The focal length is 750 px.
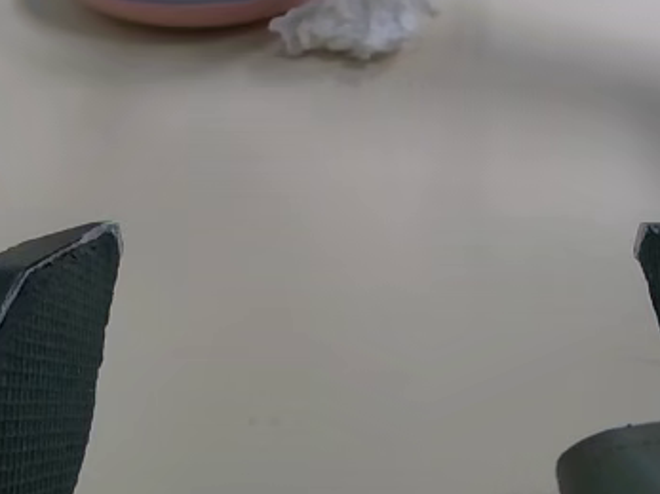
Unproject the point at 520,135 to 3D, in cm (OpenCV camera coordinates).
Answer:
(9.1, -5.4, 36.3)

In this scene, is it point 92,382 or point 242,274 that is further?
point 242,274

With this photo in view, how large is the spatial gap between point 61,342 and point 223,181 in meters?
0.25

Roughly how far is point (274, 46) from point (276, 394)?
9.49 inches

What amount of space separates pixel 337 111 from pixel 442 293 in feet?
0.44

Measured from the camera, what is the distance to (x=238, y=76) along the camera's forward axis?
39.8 cm

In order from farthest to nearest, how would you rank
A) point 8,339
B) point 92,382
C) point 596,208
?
point 596,208, point 92,382, point 8,339

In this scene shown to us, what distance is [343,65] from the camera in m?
0.41

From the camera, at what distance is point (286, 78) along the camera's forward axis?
39.7 centimetres

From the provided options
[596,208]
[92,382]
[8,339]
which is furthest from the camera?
[596,208]

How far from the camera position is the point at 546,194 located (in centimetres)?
32.8

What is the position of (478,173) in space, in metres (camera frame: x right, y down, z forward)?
(0.066, -0.033, 0.338)

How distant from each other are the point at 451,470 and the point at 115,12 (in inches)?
12.53

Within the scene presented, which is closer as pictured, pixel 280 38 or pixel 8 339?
pixel 8 339

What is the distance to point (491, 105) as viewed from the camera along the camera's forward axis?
38.2 centimetres

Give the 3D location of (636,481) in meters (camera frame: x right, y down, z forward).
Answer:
(0.075, 0.058, 0.193)

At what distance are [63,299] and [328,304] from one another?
196mm

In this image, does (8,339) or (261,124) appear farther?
(261,124)

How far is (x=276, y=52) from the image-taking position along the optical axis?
419mm

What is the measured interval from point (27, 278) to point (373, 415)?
181 millimetres

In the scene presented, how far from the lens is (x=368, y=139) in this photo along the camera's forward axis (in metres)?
0.36

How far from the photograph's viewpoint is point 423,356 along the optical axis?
0.26 m

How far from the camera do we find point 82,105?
1.225 feet
